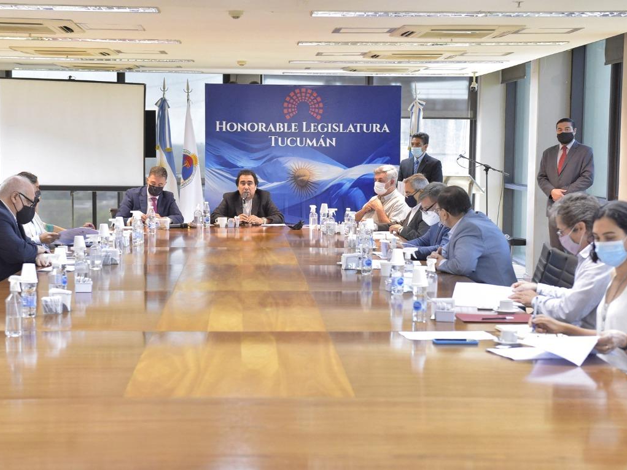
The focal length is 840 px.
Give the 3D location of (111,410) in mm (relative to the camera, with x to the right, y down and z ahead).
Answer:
(-542, 470, 2255)

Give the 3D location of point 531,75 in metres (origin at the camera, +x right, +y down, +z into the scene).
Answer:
(2.84, -2.08, 11.03)

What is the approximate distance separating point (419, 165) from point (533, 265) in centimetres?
246

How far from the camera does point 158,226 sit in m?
8.03

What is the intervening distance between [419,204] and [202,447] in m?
4.97

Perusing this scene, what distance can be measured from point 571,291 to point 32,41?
293 inches

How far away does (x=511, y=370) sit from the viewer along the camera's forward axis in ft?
8.91

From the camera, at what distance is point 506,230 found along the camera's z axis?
13343 mm

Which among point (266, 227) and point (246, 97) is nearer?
point (266, 227)

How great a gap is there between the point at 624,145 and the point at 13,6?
19.3 ft

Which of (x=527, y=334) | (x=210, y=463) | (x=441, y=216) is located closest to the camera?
(x=210, y=463)

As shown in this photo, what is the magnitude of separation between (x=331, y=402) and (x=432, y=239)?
179 inches

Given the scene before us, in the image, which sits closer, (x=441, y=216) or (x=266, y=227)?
(x=441, y=216)

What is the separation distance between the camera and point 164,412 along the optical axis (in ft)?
7.35

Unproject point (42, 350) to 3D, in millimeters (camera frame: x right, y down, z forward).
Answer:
(-942, 402, 2912)

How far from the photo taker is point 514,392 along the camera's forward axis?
246 centimetres

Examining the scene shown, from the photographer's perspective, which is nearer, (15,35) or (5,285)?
(5,285)

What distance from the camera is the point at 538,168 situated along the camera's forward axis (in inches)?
426

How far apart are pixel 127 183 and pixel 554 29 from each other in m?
6.72

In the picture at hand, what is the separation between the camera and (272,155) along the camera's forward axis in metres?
11.5

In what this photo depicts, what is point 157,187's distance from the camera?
8677 mm

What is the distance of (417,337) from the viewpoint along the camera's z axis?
3.17m

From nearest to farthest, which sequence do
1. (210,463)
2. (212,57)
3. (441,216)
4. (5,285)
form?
(210,463), (5,285), (441,216), (212,57)
